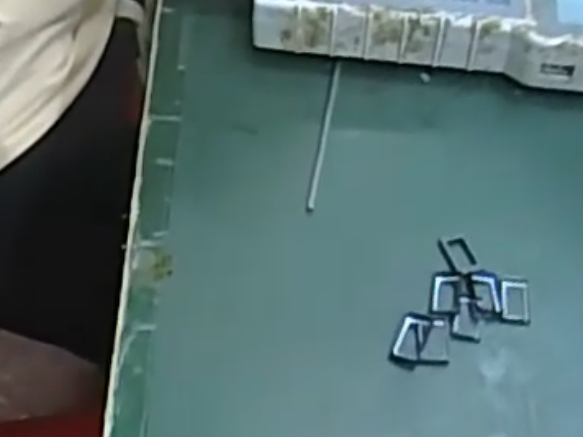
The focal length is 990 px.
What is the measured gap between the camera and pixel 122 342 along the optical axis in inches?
14.37

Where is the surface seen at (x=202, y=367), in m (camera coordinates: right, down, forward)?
(-0.033, 0.055, 0.366)

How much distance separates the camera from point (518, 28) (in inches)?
17.44

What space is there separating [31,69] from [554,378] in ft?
1.36

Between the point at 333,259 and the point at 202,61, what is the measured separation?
0.422ft

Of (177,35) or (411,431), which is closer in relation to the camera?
(411,431)

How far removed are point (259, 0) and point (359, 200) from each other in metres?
0.11

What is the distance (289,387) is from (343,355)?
0.078 feet

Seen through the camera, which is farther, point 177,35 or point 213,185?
point 177,35

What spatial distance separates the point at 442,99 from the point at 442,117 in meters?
0.01

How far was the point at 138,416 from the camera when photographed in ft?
1.14

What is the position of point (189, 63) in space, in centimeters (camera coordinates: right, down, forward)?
(-4.8, -7.3, 46.4)

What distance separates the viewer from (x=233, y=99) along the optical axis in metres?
0.45

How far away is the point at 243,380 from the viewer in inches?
14.24

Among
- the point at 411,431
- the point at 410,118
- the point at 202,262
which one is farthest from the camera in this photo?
the point at 410,118

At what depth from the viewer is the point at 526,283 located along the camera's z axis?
0.39 m

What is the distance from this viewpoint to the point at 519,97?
45.7 centimetres

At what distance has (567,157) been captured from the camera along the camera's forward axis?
43.7 centimetres

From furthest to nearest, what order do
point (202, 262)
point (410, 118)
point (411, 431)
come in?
point (410, 118) > point (202, 262) > point (411, 431)

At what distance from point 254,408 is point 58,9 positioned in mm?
389

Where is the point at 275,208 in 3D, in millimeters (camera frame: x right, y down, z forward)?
(-7, -4, 414)

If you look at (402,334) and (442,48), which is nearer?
(402,334)

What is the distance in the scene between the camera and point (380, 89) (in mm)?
460
